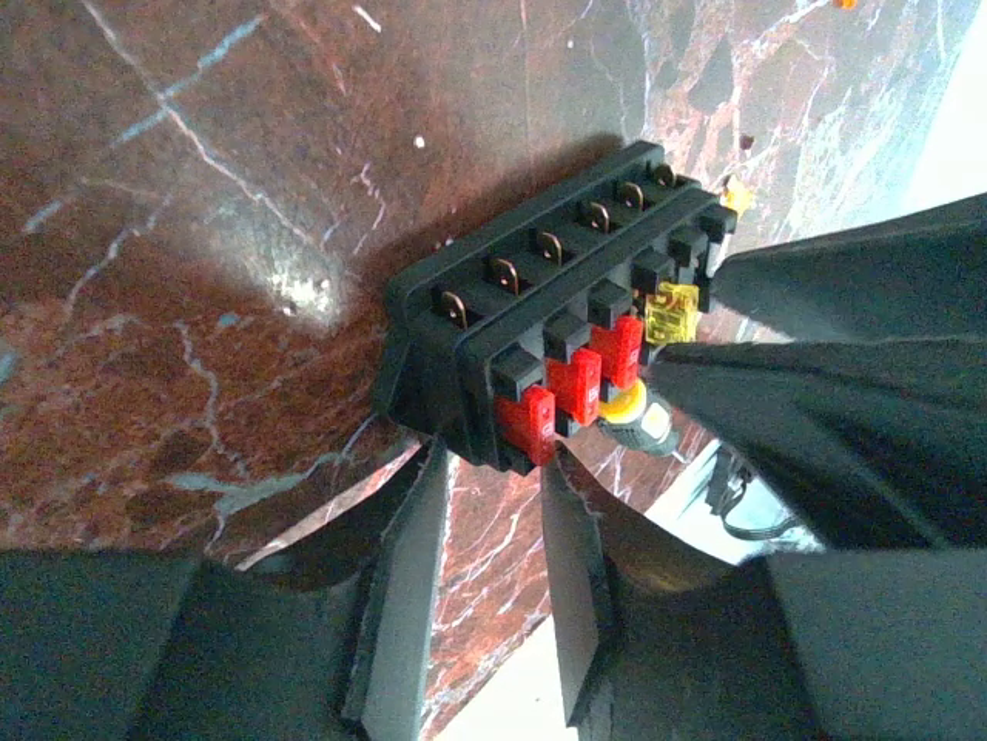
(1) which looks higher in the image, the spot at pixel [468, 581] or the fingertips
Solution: the fingertips
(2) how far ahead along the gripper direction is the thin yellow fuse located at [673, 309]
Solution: 2.3cm
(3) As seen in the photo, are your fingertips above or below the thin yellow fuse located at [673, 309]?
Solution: below
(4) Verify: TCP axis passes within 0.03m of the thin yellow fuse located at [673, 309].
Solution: no
